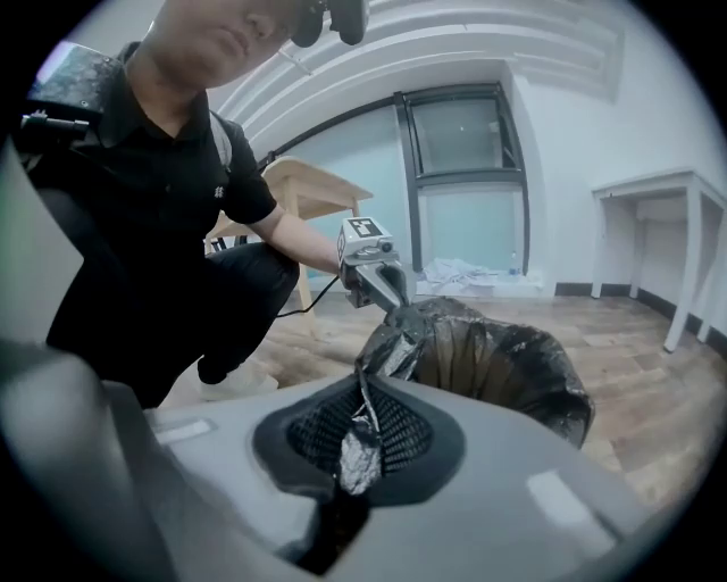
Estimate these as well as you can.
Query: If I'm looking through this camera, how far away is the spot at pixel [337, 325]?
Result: About 897 millimetres
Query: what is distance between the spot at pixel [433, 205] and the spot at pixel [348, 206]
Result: About 751 millimetres
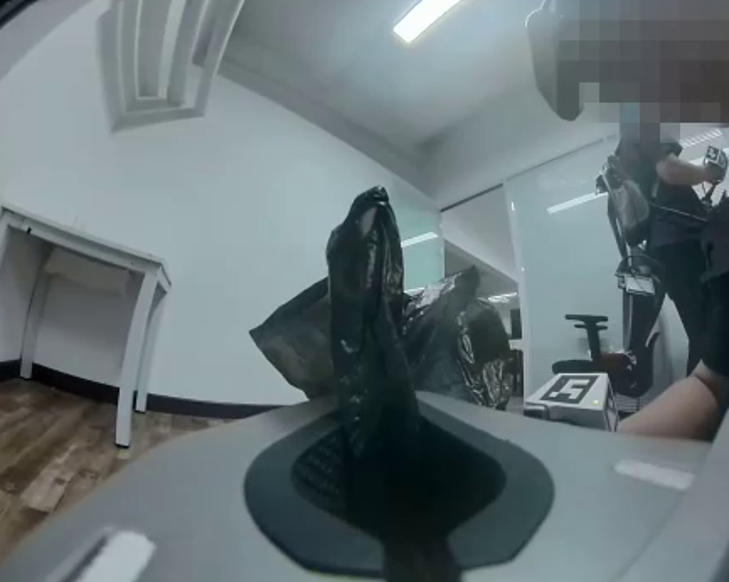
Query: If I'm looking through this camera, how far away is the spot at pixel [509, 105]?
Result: About 2161 millimetres
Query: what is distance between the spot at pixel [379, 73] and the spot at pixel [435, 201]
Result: About 1620 millimetres
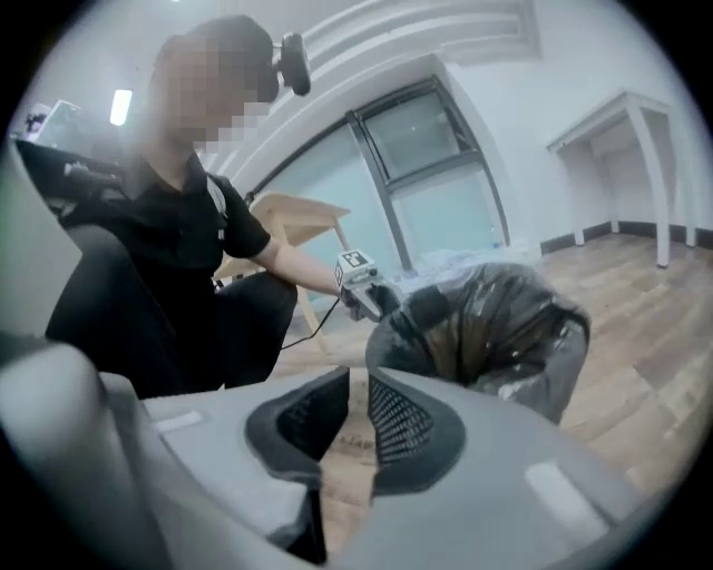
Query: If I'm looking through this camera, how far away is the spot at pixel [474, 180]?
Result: About 1144 millimetres
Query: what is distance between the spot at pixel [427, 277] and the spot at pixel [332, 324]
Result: About 794 millimetres
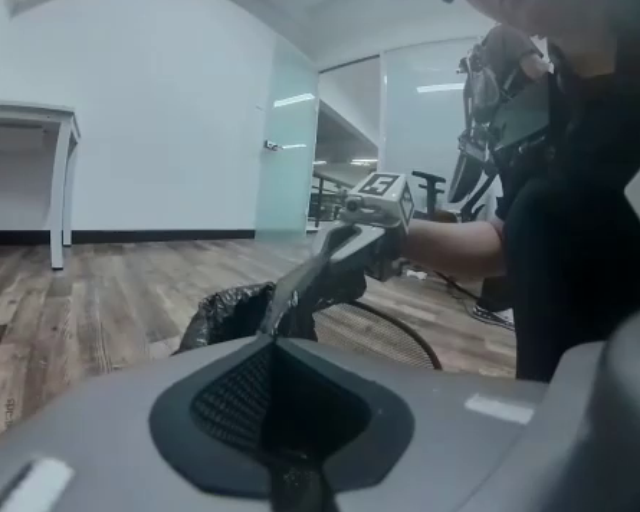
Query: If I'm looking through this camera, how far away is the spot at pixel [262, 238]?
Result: About 2357 millimetres
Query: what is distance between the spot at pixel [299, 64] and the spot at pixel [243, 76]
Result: About 982 millimetres
